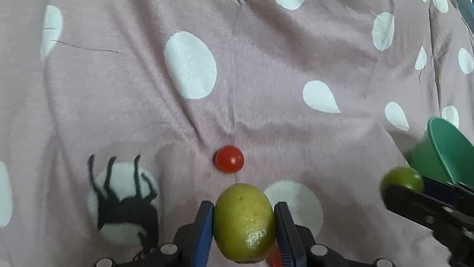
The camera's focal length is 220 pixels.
**How wide should I open the fingers to get around the red tomato @ (229, 158) in inches? Format: JSON**
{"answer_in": 1.2}

**How do the red tomato @ (229, 158) and the yellow-green fruit @ (245, 229) compare, which is closer to the camera? Format: JSON**
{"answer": "yellow-green fruit"}

